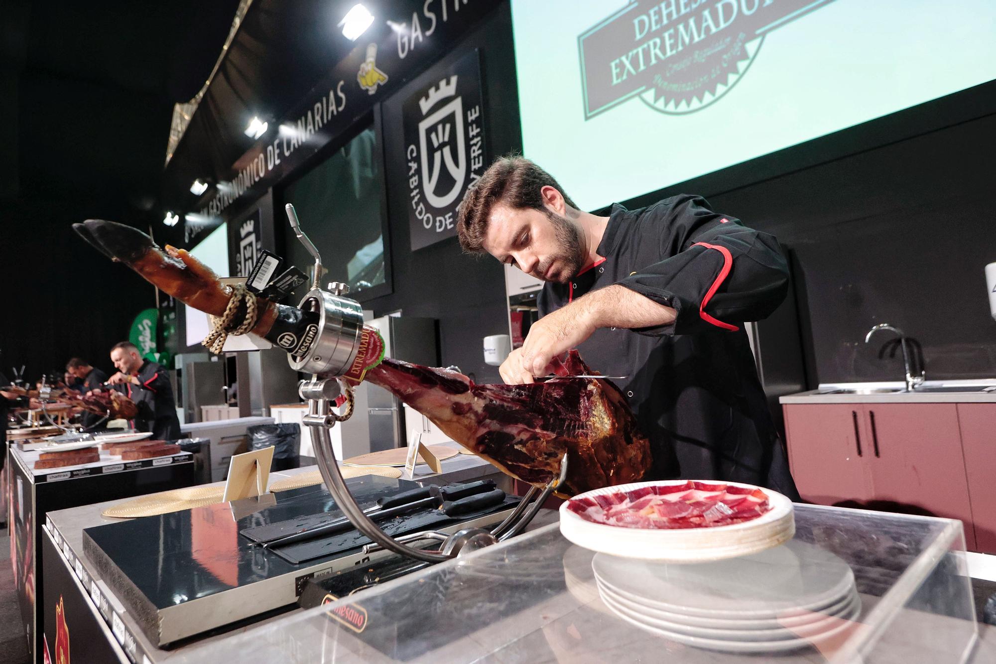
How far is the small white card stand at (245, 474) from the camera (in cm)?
118.8
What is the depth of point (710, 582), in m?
0.44
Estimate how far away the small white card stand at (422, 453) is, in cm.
144.1
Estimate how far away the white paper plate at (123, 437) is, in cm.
318.6
